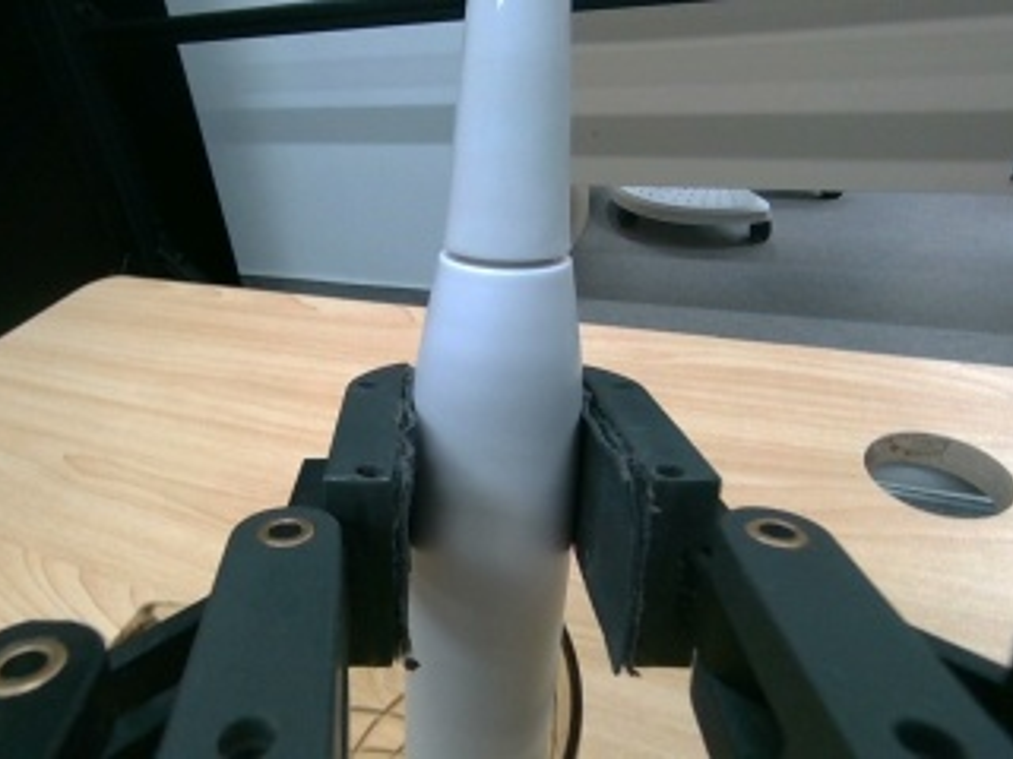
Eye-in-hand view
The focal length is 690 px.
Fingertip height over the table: 5.5 inches
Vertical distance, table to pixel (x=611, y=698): 0.0 inches
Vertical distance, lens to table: 8.2 inches
